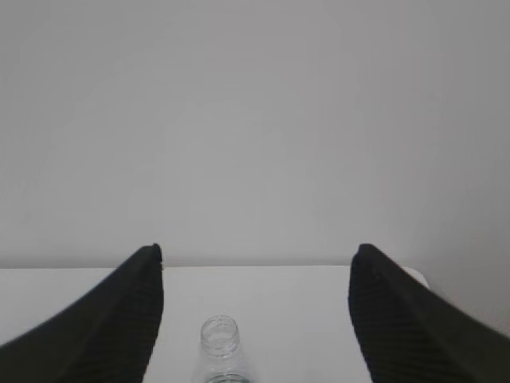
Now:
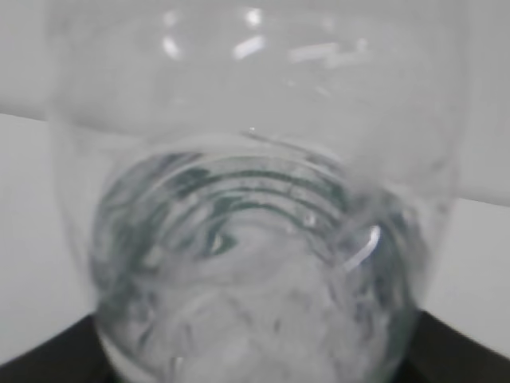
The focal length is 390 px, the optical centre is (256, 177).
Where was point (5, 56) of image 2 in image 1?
out of view
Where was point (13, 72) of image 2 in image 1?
out of view
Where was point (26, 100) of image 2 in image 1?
[1, 251]
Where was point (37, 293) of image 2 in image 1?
out of view
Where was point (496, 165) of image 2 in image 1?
[353, 241]
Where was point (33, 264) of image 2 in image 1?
out of view
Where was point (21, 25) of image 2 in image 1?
out of view
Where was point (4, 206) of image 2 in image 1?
hidden
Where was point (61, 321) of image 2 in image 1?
out of view
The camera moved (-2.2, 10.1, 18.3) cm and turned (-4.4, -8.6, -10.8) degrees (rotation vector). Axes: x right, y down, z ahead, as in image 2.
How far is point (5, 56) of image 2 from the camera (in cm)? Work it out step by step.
In image 1: out of view, so can't triangulate
Depth: about 49.0 cm
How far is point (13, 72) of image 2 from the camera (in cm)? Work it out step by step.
In image 1: out of view, so can't triangulate
Depth: about 50.0 cm
